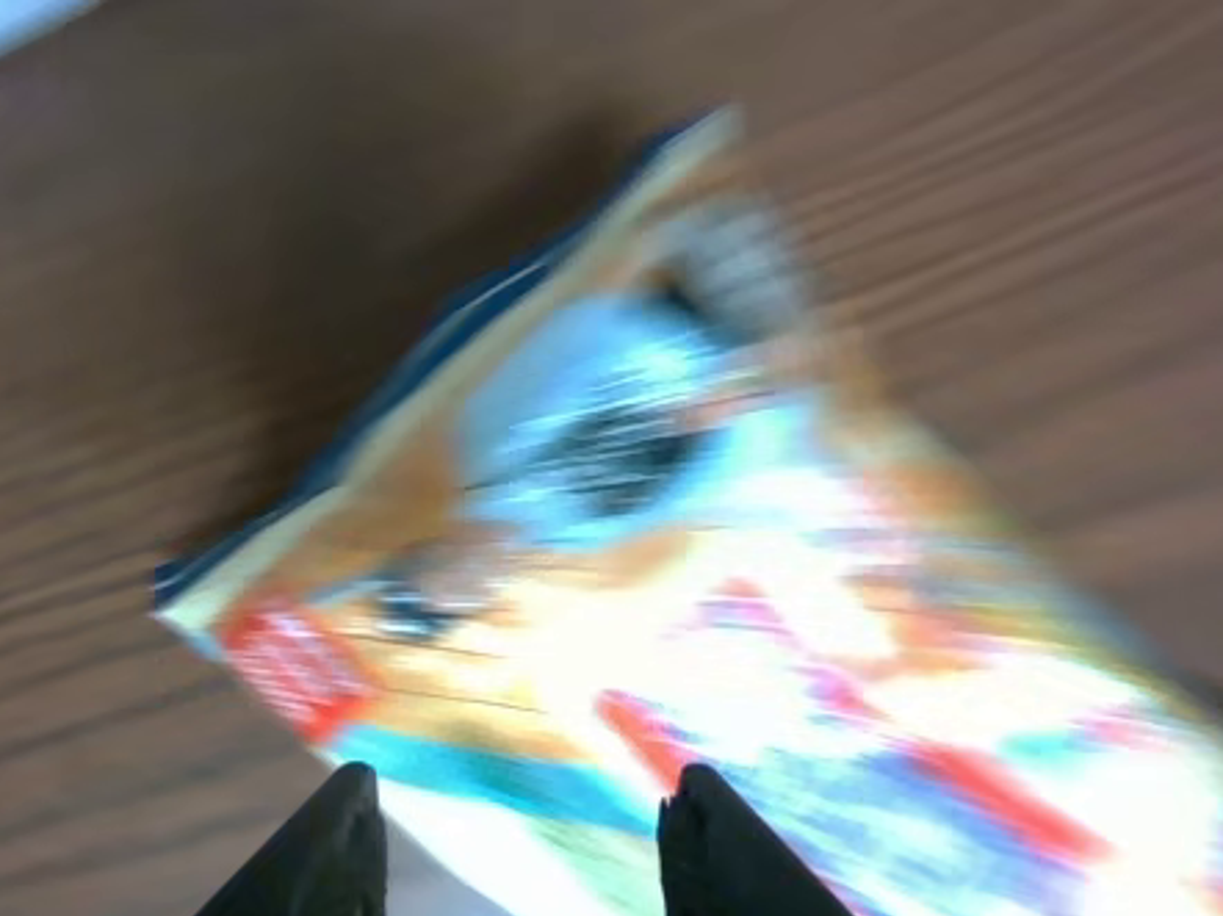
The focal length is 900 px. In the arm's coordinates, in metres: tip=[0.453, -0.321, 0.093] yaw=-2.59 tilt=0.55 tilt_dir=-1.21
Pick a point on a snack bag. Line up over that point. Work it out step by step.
Snack bag: at (629, 563)
Where the gripper would land: (468, 723)
Offset right in the image ≈ 0.028 m
Offset up in the image ≈ 0.028 m
Image right, in the arm's axes = (cos(yaw), sin(yaw)) = (cos(-2.59), sin(-2.59)) = (-0.852, -0.524)
Image up, in the arm's axes = (-sin(yaw), cos(yaw)) = (0.524, -0.852)
Move = offset right × image right + offset up × image up = 0.028 × (-0.852, -0.524) + 0.028 × (0.524, -0.852) = (-0.009, -0.039) m
Target = tip + move = (0.453, -0.321) + (-0.009, -0.039) = (0.444, -0.360) m
Length of the move = √((-0.009)² + (-0.039)²) = 0.040 m
Lined up before the move (within 0.02 m)? 0.040 ≥ 0.02, so no
